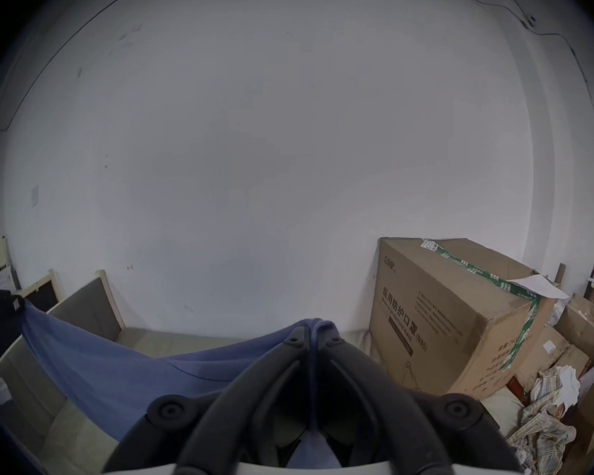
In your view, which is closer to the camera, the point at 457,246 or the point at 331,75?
the point at 331,75

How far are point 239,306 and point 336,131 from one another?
2.867ft

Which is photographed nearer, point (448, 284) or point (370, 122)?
point (448, 284)

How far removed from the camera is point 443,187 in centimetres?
76.4

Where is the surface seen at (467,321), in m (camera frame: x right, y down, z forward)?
(0.371, 0.182, 0.309)

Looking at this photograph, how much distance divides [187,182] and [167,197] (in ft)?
0.40

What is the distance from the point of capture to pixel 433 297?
0.45 m

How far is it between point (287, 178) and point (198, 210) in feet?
1.29

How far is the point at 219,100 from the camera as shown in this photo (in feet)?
2.21

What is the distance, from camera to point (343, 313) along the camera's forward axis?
3.034ft

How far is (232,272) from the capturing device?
2.811 feet

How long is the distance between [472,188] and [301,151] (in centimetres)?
88.9

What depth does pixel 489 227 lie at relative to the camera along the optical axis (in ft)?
2.68

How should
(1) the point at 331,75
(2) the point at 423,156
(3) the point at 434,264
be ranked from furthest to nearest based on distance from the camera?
(2) the point at 423,156 > (1) the point at 331,75 > (3) the point at 434,264

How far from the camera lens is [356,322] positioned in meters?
0.94

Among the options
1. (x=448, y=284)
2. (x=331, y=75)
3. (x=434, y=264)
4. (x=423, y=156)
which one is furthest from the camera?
(x=423, y=156)

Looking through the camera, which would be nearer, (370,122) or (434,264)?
(434,264)

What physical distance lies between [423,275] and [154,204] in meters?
1.08

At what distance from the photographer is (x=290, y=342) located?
0.09m

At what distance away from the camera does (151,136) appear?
27.28 inches

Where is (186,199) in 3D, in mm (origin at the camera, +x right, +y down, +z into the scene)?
(-471, -163, 774)

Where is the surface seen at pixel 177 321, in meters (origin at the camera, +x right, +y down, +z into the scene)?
(-0.657, 0.443, 0.914)

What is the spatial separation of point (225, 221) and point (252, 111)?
0.46m
